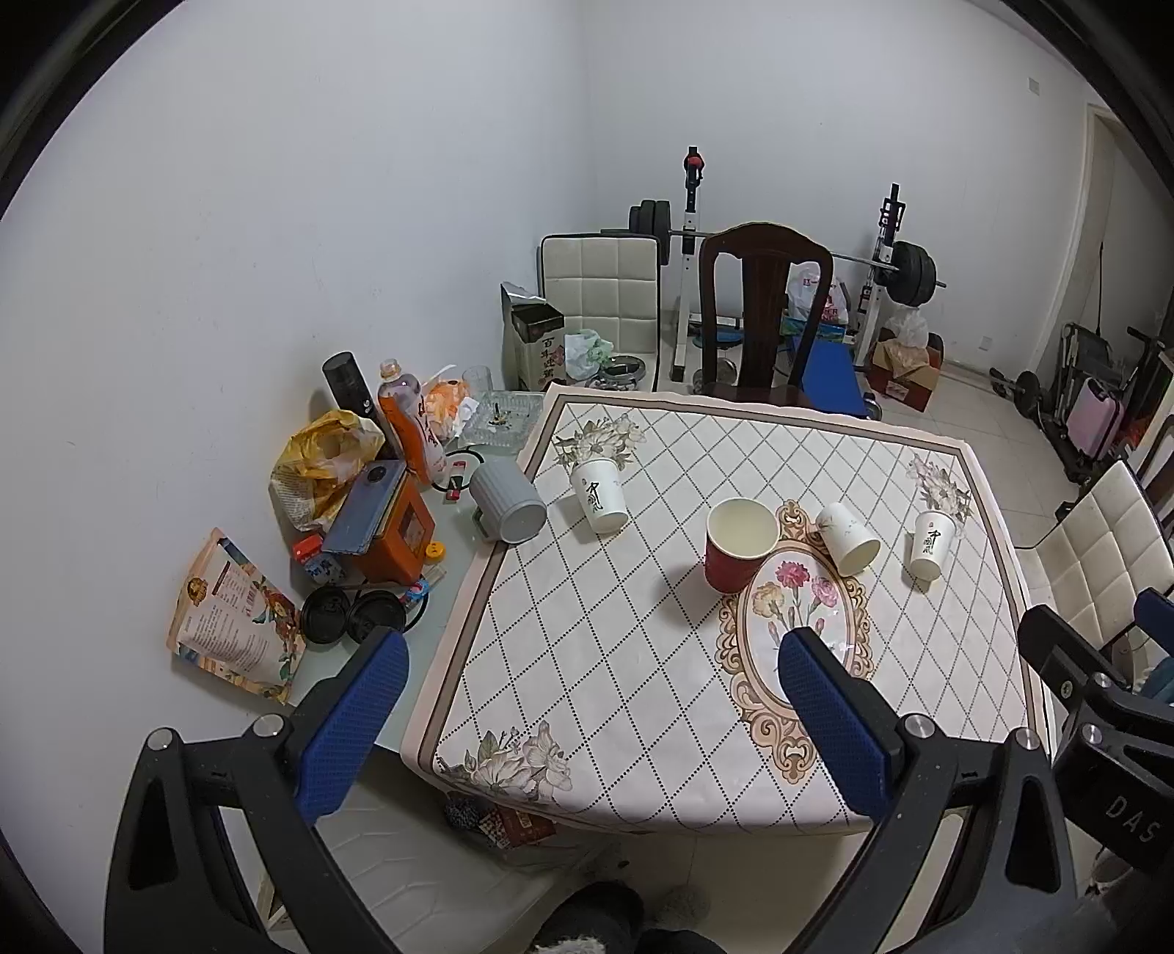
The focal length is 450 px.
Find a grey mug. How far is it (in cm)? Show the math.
Pixel: (507, 501)
Endpoints: (485, 460), (525, 541)
Apparent span = sqrt((525 - 485)^2 + (541 - 460)^2) = 90 px
Physical span ≈ 12.5 cm
Depth = focal length * physical span / apparent span = 450 * 12.5 / 90 = 62.5 cm
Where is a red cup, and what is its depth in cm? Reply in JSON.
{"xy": [738, 547], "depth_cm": 48.7}
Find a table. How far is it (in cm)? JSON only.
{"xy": [624, 624], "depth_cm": 53.3}
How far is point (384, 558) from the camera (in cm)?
53.4
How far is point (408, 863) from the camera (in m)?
0.425
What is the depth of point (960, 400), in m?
1.933
